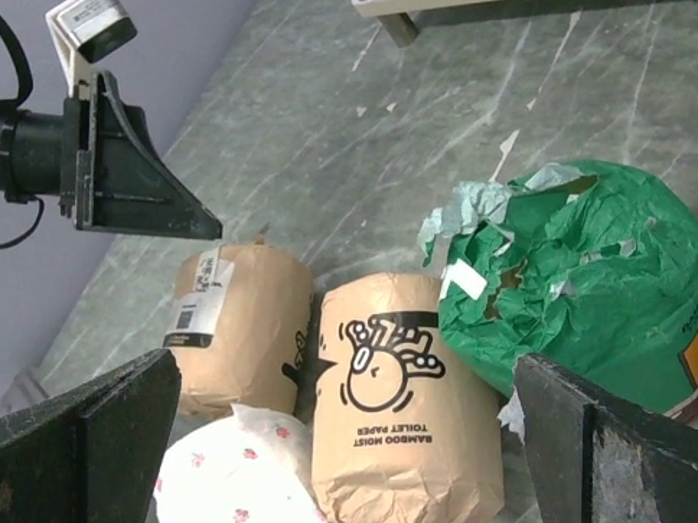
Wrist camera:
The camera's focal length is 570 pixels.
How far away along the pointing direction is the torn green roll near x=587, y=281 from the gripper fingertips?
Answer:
48 millimeters
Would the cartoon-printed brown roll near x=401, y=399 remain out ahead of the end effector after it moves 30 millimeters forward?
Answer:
yes
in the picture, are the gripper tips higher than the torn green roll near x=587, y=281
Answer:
no
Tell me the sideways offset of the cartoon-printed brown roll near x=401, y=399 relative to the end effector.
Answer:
20 millimeters right
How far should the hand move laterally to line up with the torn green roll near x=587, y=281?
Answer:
80 millimeters right
